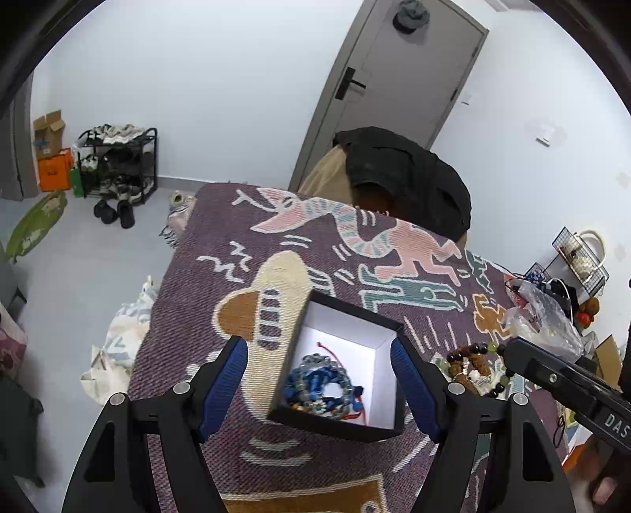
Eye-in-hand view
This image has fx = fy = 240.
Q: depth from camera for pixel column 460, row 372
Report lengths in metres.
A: 0.267 m
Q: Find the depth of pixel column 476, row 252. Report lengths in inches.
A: 42.7 in
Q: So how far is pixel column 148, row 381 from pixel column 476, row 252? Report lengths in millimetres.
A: 1366 mm
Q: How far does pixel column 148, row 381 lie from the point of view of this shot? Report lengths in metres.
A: 0.151 m
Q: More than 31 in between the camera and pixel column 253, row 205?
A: no
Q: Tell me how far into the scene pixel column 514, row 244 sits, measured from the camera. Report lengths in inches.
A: 33.7 in
